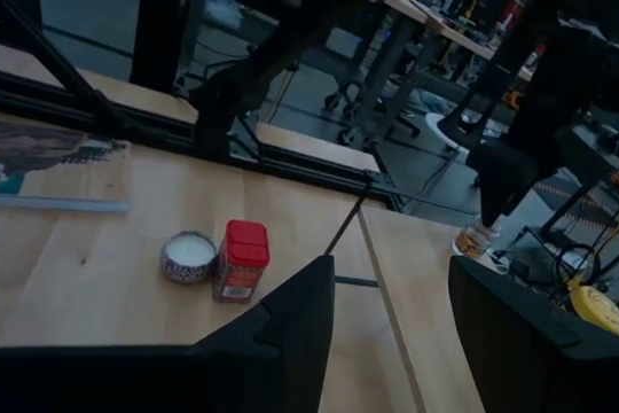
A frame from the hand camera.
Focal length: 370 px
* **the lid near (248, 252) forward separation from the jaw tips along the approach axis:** 10.8 inches
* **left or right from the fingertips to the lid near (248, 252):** Left
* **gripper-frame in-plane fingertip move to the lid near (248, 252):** 5.2 inches to the left / 5.4 inches down
